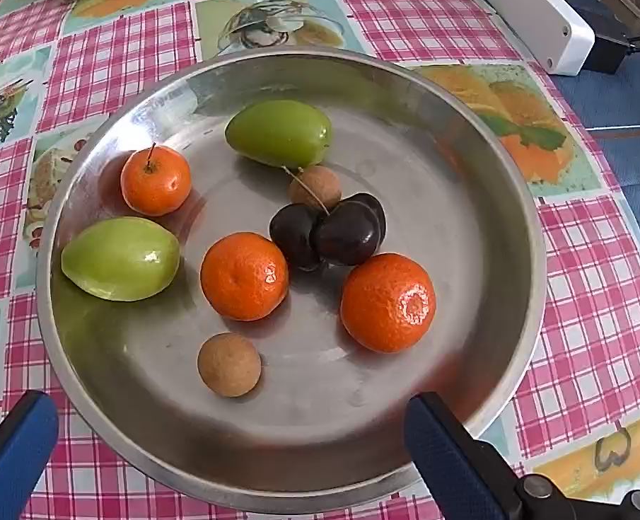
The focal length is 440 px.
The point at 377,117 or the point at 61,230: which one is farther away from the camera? The point at 377,117.
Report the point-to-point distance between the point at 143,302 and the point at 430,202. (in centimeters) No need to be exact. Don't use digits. Fifteen centimetres.
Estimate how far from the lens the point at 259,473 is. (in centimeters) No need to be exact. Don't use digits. Fifteen centimetres.
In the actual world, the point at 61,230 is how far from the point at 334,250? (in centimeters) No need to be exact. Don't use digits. Thirteen centimetres.
